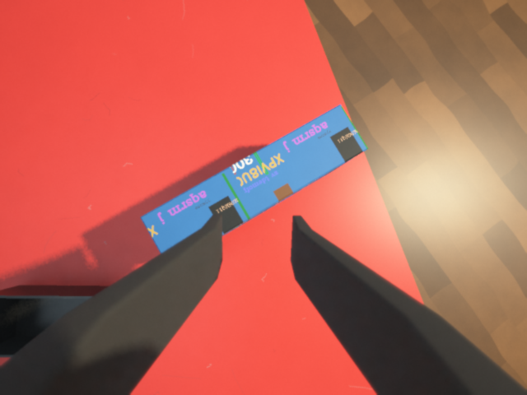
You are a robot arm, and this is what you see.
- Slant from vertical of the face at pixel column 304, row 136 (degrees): 90°
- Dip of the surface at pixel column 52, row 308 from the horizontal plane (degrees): 0°
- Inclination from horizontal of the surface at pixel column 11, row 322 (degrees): 90°
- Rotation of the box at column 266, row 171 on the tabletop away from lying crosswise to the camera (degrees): 31°
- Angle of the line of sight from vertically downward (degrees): 7°
